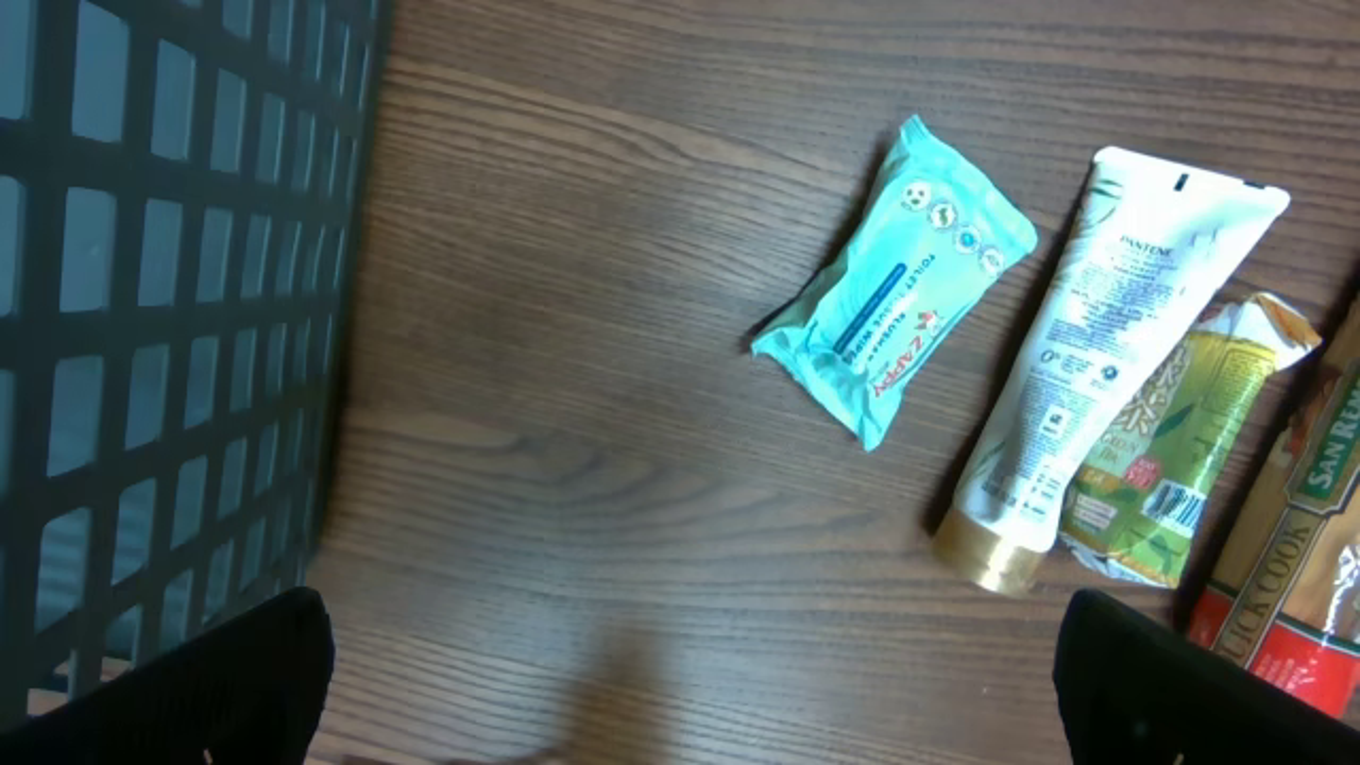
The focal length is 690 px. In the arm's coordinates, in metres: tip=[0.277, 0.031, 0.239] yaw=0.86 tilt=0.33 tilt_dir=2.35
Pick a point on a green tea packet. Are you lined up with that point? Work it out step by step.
Green tea packet: pixel (1167, 447)
Where the gripper would land: (666, 388)
Error right in the image ≈ 0.223 m
Error up in the image ≈ -0.019 m
Image right, in the arm's axes = (cos(yaw), sin(yaw)) = (cos(0.86), sin(0.86)) = (0.652, 0.758)
Image up, in the arm's axes = (-sin(yaw), cos(yaw)) = (-0.758, 0.652)
Move = error right * image right + error up * image up = 0.223 * (0.652, 0.758) + (-0.019) * (-0.758, 0.652) = (0.160, 0.157) m
New position = tip + move = (0.277, 0.031) + (0.160, 0.157) = (0.437, 0.188) m
Distance to move = sqrt(0.160^2 + 0.157^2) = 0.224 m
Lined up (within 0.02 m)? 0.224 >= 0.02, so no
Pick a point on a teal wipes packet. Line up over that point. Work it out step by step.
Teal wipes packet: pixel (895, 281)
Where the gripper would land: (666, 388)
Error right in the image ≈ 0.101 m
Error up in the image ≈ 0.053 m
Image right, in the arm's axes = (cos(yaw), sin(yaw)) = (cos(0.86), sin(0.86)) = (0.652, 0.758)
Image up, in the arm's axes = (-sin(yaw), cos(yaw)) = (-0.758, 0.652)
Move = error right * image right + error up * image up = 0.101 * (0.652, 0.758) + 0.053 * (-0.758, 0.652) = (0.026, 0.111) m
New position = tip + move = (0.277, 0.031) + (0.026, 0.111) = (0.303, 0.142) m
Distance to move = sqrt(0.026^2 + 0.111^2) = 0.114 m
Lined up already (within 0.02 m)? 0.114 >= 0.02, so no
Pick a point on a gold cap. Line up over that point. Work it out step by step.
Gold cap: pixel (993, 555)
Where the gripper would land: (666, 388)
Error right in the image ≈ 0.148 m
Error up in the image ≈ -0.069 m
Image right, in the arm's axes = (cos(yaw), sin(yaw)) = (cos(0.86), sin(0.86)) = (0.652, 0.758)
Image up, in the arm's axes = (-sin(yaw), cos(yaw)) = (-0.758, 0.652)
Move = error right * image right + error up * image up = 0.148 * (0.652, 0.758) + (-0.069) * (-0.758, 0.652) = (0.149, 0.067) m
New position = tip + move = (0.277, 0.031) + (0.149, 0.067) = (0.426, 0.098) m
Distance to move = sqrt(0.149^2 + 0.067^2) = 0.163 m
Lined up already (within 0.02 m)? 0.163 >= 0.02, so no
